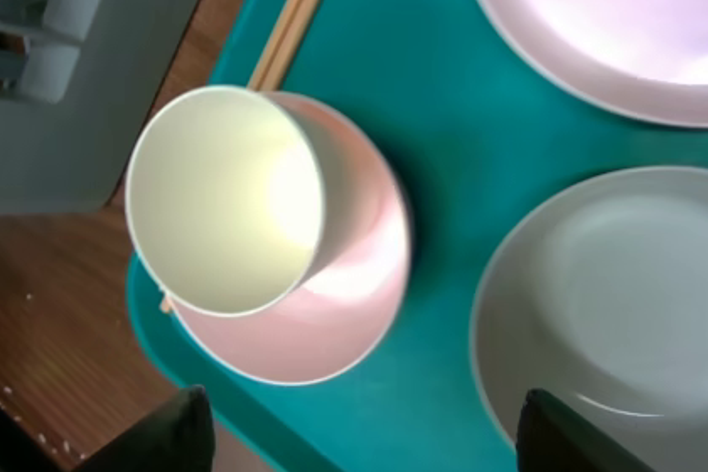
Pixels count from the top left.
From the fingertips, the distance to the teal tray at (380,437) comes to 18.8 cm.
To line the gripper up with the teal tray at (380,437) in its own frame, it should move 0.8 cm right and 13.9 cm down.
